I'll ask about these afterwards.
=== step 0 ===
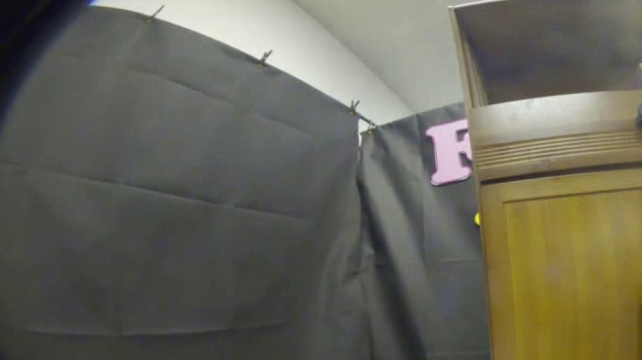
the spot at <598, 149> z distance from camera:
14.4 inches.
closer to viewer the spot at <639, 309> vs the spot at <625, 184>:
The spot at <639, 309>.
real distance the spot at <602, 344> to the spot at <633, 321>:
2.8 inches.
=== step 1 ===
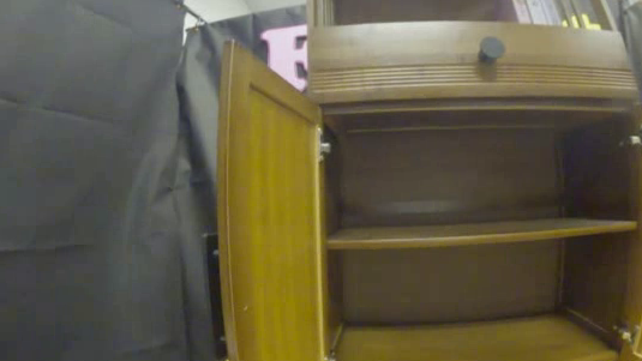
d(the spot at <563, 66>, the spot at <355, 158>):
17.7 inches.
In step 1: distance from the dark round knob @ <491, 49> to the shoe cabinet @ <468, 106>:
3.8 inches.
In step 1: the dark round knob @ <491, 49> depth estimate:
17.9 inches.
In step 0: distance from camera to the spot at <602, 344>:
10.7 inches.
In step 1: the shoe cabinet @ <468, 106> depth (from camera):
19.0 inches.
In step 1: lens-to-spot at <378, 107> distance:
20.1 inches.
